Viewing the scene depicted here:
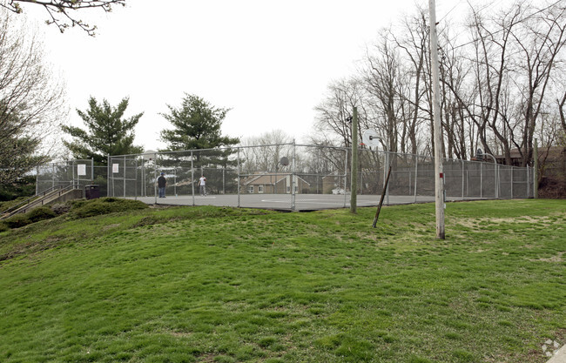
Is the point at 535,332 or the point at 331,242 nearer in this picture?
the point at 535,332

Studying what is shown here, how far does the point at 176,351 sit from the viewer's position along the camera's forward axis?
395 cm

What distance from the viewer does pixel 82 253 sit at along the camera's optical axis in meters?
9.68

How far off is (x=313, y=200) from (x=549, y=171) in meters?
33.2

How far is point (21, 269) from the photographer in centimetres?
917

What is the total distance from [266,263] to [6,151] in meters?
11.7

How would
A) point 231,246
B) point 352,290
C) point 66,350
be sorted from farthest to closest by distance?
point 231,246 > point 352,290 > point 66,350

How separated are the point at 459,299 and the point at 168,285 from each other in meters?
4.40

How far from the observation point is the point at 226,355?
3.82m

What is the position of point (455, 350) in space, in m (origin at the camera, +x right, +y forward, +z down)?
(1.67, 3.83, 1.64)

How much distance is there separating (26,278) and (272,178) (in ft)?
37.7

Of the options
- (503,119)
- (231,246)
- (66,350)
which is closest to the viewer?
(66,350)

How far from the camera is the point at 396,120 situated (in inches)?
1684

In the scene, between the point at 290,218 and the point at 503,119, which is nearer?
the point at 290,218

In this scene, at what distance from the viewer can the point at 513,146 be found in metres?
48.6

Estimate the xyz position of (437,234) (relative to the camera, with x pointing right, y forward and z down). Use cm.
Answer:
(452, 1158, 156)

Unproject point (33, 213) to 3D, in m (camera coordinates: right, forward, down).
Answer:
(-11.38, 18.05, 1.47)

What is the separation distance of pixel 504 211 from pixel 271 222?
12.3 meters

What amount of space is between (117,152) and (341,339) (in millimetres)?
35406

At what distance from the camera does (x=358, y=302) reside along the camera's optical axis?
5.27 m

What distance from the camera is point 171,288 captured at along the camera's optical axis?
620 cm

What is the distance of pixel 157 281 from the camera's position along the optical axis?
262 inches

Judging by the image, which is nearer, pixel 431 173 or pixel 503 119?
pixel 431 173
